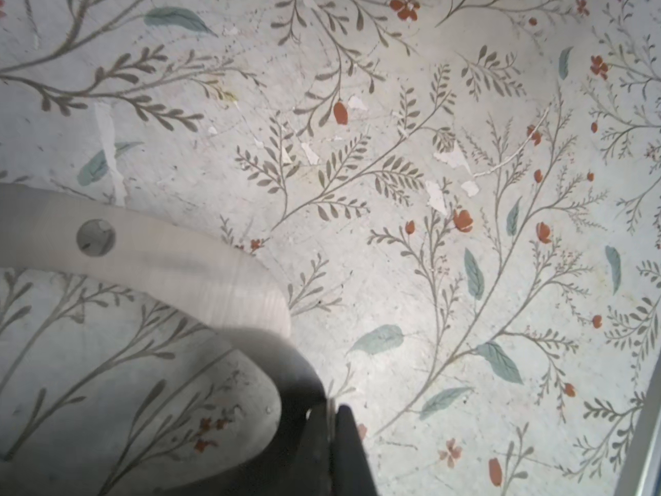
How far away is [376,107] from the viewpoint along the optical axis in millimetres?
169

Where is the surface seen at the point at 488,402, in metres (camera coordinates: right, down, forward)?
(0.074, 0.067, 0.166)

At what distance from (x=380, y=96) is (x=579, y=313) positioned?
0.158 meters

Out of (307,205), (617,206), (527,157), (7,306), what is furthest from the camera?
(617,206)

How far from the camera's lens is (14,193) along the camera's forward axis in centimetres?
10.6

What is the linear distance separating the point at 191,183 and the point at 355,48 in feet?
0.341

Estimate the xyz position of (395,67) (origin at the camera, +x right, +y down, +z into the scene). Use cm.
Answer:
(3.4, -8.9, 17.7)

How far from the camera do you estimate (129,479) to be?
4.45 inches

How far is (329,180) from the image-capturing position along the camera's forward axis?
0.154 meters

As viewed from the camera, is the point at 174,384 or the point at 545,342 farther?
the point at 545,342

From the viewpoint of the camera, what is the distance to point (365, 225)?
0.157m

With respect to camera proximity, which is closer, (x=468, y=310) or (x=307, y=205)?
(x=307, y=205)

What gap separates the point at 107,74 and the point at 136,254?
6.8 centimetres

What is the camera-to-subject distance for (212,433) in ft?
0.404

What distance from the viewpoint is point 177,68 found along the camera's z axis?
137 millimetres

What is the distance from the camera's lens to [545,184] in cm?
20.4

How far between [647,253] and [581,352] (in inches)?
3.70
